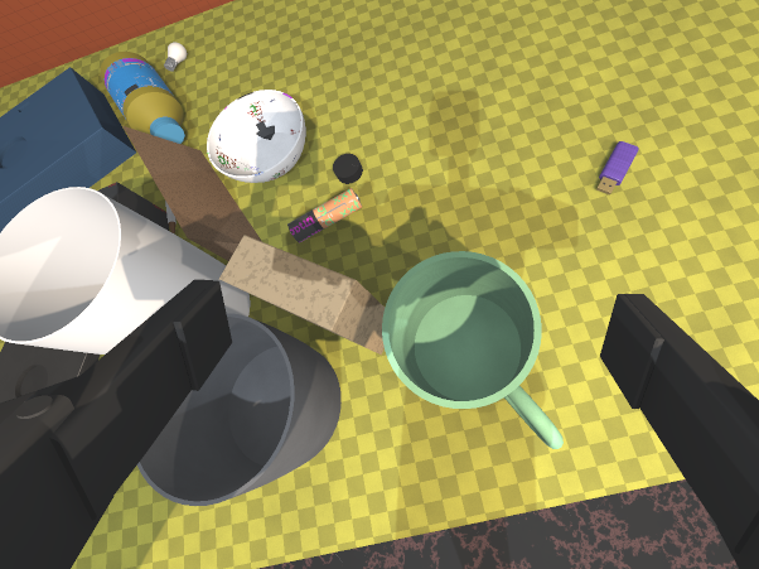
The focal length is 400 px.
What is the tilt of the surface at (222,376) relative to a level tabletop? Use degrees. 85
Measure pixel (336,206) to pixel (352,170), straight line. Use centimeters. 4.4
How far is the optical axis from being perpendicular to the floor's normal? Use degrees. 68
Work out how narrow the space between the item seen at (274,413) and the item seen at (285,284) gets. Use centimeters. 1.4
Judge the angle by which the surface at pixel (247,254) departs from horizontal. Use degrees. 0
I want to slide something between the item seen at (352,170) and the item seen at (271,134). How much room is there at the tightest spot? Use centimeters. 3.3
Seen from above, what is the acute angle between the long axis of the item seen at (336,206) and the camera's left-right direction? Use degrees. 26
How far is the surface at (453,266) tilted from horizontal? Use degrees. 90
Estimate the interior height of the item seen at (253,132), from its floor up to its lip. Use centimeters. 3.8
